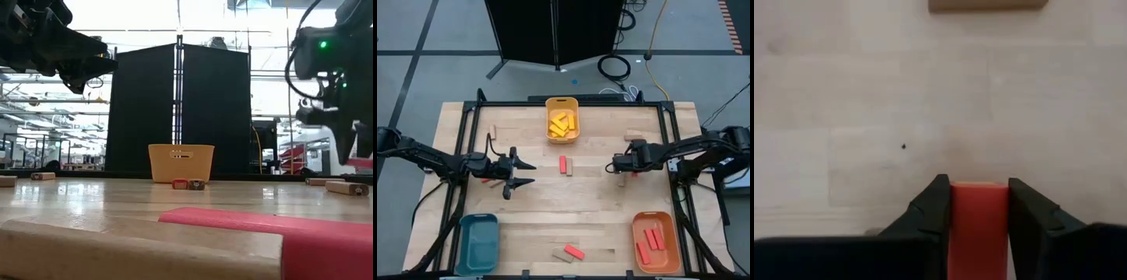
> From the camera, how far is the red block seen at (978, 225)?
about 9.0 centimeters
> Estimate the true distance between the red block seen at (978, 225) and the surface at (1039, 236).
about 2.8 centimeters
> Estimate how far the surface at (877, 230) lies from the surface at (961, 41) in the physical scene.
about 13.0 centimeters
